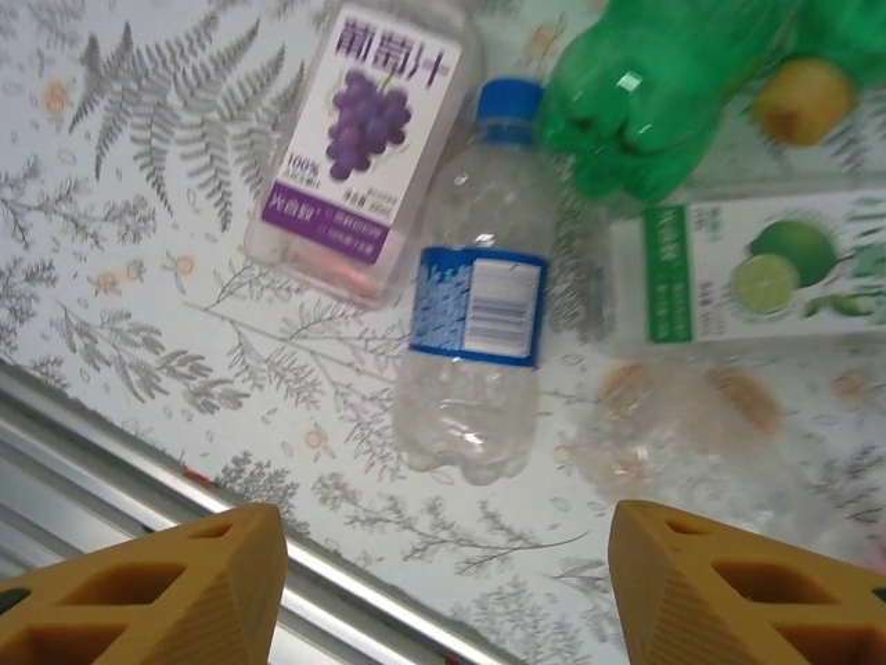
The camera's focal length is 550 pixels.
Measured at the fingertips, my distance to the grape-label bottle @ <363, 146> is 6.5 in.
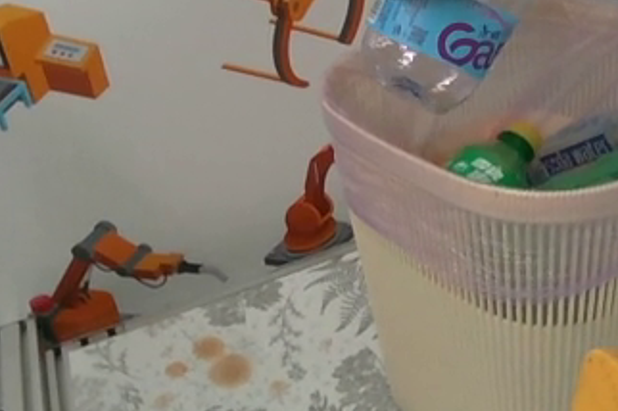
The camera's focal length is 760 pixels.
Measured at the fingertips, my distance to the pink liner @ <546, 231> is 13.7 in.
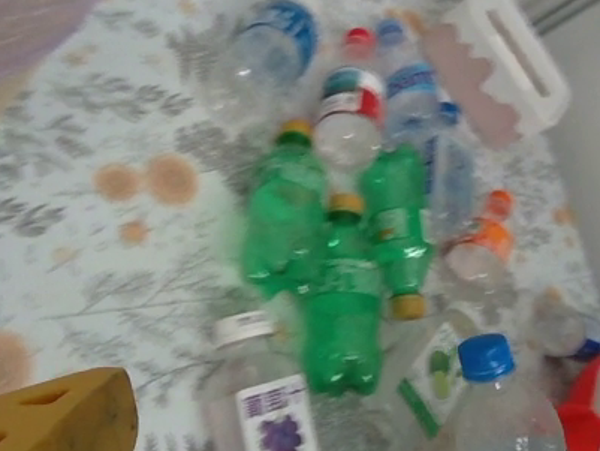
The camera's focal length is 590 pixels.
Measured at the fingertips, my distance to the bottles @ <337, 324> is 14.0 in.
